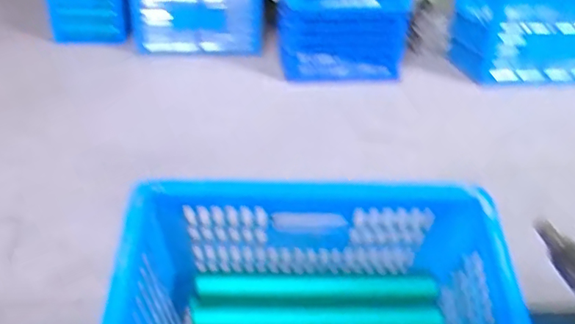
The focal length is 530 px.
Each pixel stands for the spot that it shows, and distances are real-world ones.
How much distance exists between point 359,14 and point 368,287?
2.016m

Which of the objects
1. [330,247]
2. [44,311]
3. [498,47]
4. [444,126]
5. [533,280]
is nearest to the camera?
[330,247]

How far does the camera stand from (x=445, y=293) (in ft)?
2.546

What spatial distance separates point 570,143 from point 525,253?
22.04 inches

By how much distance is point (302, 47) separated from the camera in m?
2.752

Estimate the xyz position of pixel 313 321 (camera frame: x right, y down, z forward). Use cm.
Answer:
(3.9, 23.4, 77.7)

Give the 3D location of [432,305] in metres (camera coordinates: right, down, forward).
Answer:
(0.219, 0.216, 0.796)

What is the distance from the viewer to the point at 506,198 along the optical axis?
2254 millimetres

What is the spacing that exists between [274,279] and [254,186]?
8.94 inches

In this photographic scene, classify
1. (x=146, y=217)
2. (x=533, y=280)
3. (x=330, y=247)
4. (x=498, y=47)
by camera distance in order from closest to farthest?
(x=146, y=217) → (x=330, y=247) → (x=533, y=280) → (x=498, y=47)

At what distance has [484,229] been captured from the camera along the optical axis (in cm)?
65.3

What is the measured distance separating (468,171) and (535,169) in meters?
0.281

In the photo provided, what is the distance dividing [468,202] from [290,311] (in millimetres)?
305

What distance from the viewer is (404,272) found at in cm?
82.1

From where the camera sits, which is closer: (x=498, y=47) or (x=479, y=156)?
(x=479, y=156)

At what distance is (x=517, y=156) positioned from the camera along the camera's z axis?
2.325 meters

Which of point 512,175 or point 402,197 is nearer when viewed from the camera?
point 402,197

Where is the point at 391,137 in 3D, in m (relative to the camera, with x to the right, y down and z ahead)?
(0.457, -0.107, 2.330)

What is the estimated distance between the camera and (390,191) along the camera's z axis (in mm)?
671

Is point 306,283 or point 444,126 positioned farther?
point 444,126

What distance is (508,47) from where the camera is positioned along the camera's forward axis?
2.653 meters

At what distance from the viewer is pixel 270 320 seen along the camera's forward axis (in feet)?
2.531

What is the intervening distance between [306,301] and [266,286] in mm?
64
